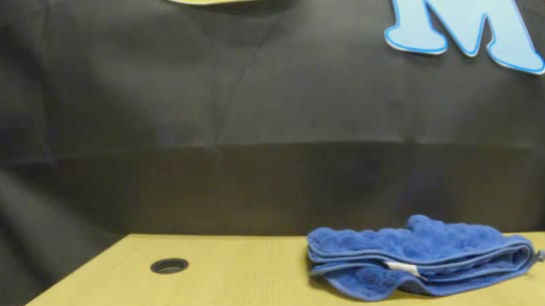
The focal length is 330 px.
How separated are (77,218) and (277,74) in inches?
18.99

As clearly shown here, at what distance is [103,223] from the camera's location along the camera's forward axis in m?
0.551

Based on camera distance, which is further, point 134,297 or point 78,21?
point 78,21

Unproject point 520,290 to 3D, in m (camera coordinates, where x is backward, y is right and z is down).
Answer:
(-0.293, 0.336, 0.176)

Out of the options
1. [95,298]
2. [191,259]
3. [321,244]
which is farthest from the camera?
[191,259]

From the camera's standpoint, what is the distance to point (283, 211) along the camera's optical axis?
21.28 inches

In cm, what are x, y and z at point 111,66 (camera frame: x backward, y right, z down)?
(-50.9, -27.7, -19.1)

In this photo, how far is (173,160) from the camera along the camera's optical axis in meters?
0.535

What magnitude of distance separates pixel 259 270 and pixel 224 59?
0.388 m

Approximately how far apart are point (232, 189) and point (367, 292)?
0.988 ft

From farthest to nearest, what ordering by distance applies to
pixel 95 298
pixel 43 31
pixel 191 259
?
pixel 43 31 → pixel 191 259 → pixel 95 298

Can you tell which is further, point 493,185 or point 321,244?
point 493,185

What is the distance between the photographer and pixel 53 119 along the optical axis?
0.502 meters

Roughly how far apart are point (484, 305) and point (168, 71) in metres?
0.604

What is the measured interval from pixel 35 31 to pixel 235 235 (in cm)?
63.6

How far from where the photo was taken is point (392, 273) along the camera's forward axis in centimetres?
32.8

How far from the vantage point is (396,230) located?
452 millimetres

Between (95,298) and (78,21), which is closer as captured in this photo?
(95,298)

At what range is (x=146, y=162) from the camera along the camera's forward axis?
53.2 cm

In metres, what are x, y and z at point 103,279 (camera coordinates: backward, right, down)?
(-0.349, -0.224, 0.179)

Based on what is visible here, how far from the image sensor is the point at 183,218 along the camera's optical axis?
0.553 metres

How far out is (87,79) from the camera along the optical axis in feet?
1.658

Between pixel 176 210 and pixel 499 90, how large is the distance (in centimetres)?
67.3
